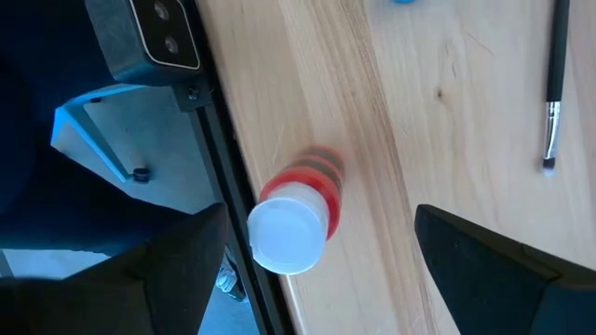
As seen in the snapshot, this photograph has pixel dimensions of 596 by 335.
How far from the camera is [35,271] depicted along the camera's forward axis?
1374 millimetres

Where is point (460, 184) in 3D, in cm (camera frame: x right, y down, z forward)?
(9.7, 1.1, 17.8)

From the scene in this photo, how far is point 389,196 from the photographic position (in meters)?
0.188

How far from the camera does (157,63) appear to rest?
0.148 m

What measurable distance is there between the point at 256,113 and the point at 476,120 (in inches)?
5.12

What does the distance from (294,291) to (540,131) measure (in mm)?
180

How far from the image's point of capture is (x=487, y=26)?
159mm

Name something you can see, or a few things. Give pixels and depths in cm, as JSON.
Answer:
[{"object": "black frame rail", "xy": [234, 187], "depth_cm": 20.5}, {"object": "red paint bottle", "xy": [293, 219], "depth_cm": 9.6}]

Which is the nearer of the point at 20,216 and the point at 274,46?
the point at 274,46

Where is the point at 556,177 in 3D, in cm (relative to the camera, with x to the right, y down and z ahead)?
(14.4, 0.7, 16.6)

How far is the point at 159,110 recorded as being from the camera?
3.651 feet

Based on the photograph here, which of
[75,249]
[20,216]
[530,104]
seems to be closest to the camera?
[530,104]

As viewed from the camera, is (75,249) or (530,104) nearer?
(530,104)

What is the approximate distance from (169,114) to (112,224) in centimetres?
51.4

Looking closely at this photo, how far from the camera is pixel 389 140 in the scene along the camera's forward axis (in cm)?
18.1

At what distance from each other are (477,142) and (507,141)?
16 mm

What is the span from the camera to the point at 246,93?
7.68 inches

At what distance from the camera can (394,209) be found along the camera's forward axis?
18.9cm
